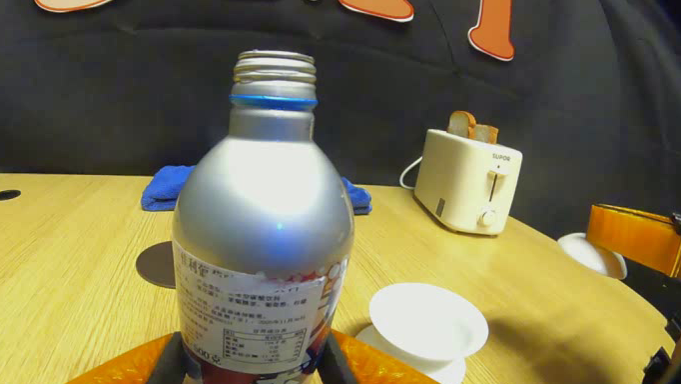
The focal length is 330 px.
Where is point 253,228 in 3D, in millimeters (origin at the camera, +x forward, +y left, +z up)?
(78, 22, -11)

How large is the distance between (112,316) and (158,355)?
0.376 feet

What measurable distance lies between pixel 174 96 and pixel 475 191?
1.572ft

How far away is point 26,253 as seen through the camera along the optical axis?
0.18 meters

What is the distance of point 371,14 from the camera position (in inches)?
19.10

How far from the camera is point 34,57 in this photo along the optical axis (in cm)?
29.4

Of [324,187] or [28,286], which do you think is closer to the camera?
[324,187]

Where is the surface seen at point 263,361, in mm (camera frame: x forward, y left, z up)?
(91, 22, -65)

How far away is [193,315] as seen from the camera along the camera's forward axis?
8.9 cm

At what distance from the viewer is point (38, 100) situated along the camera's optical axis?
0.32 m

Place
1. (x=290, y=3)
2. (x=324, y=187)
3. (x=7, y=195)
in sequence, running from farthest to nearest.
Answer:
(x=290, y=3) → (x=7, y=195) → (x=324, y=187)

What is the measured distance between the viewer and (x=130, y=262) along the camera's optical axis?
0.764 feet

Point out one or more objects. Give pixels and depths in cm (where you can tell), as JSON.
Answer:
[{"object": "water bottle", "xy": [259, 259]}, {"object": "table", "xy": [5, 288], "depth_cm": 13.4}, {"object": "open teacup", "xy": [426, 321]}]

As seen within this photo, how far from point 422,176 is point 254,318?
53.4cm

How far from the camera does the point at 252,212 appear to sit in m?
0.08

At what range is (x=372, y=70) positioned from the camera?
52.9 cm

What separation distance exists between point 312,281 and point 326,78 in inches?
18.73

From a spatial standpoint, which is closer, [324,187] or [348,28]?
[324,187]
